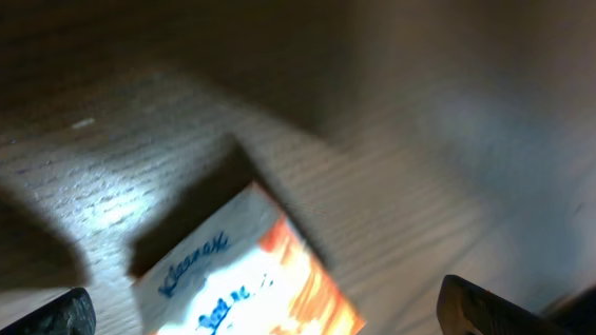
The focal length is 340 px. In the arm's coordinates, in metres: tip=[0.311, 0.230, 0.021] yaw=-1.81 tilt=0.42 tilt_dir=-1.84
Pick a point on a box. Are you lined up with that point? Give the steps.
Box: pixel (250, 316)
Where the gripper would land: (249, 301)
Offset right in the picture ≈ 0.000 m
Offset up in the picture ≈ -0.006 m
Picture right, in the arm's axes = (cos(yaw), sin(yaw)) = (cos(-1.81), sin(-1.81)) = (-0.237, -0.972)
Picture up, in the arm's axes = (-sin(yaw), cos(yaw)) = (0.972, -0.237)
Move = offset right × picture right + offset up × picture up = 0.000 × (-0.237, -0.972) + (-0.006) × (0.972, -0.237) = (-0.006, 0.001) m
New position = tip + move = (0.311, 0.230) + (-0.006, 0.001) = (0.305, 0.231) m
Distance to move = √((-0.006)² + 0.001²) = 0.006 m
Lined up (within 0.02 m)? 0.006 < 0.02, so yes
